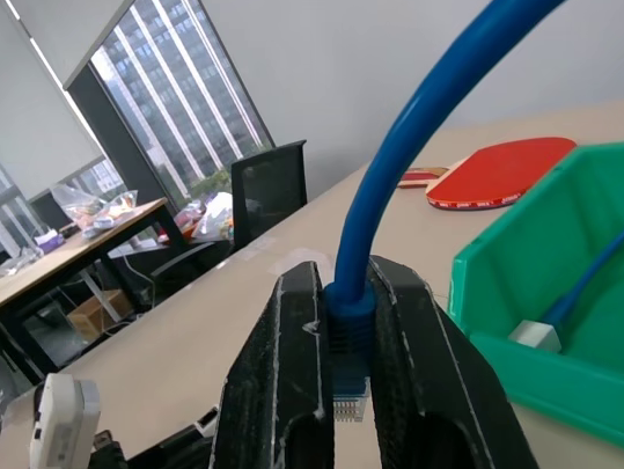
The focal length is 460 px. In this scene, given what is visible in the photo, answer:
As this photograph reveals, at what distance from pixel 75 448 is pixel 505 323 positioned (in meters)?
0.239

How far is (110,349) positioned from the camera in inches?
25.74

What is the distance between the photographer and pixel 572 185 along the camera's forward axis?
30.2cm

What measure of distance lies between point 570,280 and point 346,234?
26.9cm

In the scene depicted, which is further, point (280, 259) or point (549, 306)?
point (280, 259)

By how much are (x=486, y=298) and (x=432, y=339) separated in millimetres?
214

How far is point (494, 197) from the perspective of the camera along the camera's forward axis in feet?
1.529

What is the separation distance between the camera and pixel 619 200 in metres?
0.300

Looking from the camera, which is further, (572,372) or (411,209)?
(411,209)

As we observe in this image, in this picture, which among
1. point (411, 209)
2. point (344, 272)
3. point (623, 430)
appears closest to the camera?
point (344, 272)

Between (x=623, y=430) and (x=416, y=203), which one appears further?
(x=416, y=203)

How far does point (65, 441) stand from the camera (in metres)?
0.217

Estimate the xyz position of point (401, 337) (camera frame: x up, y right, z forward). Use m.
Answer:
(-0.015, 0.013, 0.068)

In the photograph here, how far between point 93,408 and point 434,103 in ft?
0.765

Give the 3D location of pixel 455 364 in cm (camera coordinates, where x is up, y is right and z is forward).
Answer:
(-1.8, 2.0, 6.6)

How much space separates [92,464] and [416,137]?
0.837 feet

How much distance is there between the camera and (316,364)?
0.064 meters

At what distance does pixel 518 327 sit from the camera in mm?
272

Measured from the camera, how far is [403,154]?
0.214 ft

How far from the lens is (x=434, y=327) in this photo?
71mm

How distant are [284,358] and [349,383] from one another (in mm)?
25

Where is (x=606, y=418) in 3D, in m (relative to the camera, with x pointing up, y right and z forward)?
(-0.077, 0.123, 0.194)

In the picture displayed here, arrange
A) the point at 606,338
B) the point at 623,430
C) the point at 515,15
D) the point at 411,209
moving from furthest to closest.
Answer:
1. the point at 411,209
2. the point at 606,338
3. the point at 623,430
4. the point at 515,15
